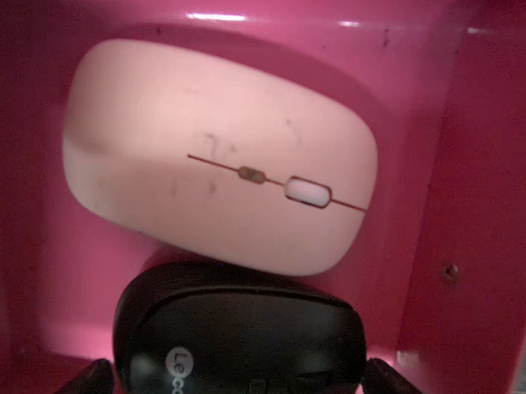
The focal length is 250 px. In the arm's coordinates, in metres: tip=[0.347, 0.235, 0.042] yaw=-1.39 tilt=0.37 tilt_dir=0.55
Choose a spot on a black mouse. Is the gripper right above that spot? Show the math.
Black mouse: at (240, 349)
Going straight down, the gripper lands at: (236, 370)
Offset right in the image ~ 0.003 m
Offset up in the image ~ 0.015 m
Image right, in the arm's axes = (cos(yaw), sin(yaw)) = (cos(-1.39), sin(-1.39)) = (0.180, -0.984)
Image up, in the arm's axes = (-sin(yaw), cos(yaw)) = (0.984, 0.180)
Move = offset right * image right + offset up * image up = 0.003 * (0.180, -0.984) + 0.015 * (0.984, 0.180) = (0.015, 0.000) m
Goal = tip + move = (0.347, 0.235) + (0.015, 0.000) = (0.362, 0.235) m
Length of the move = sqrt(0.015**2 + 0.000**2) = 0.015 m
Lined up (within 0.02 m)? 0.015 < 0.02, so yes
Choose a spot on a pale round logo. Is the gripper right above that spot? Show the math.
Pale round logo: at (180, 360)
Going straight down, the gripper lands at: (236, 370)
Offset right in the image ~ -0.017 m
Offset up in the image ~ 0.011 m
Image right, in the arm's axes = (cos(yaw), sin(yaw)) = (cos(-1.39), sin(-1.39)) = (0.180, -0.984)
Image up, in the arm's axes = (-sin(yaw), cos(yaw)) = (0.984, 0.180)
Move = offset right * image right + offset up * image up = -0.017 * (0.180, -0.984) + 0.011 * (0.984, 0.180) = (0.008, 0.019) m
Goal = tip + move = (0.347, 0.235) + (0.008, 0.019) = (0.355, 0.254) m
Length of the move = sqrt(0.008**2 + 0.019**2) = 0.021 m
Lined up (within 0.02 m)? 0.021 >= 0.02, so no
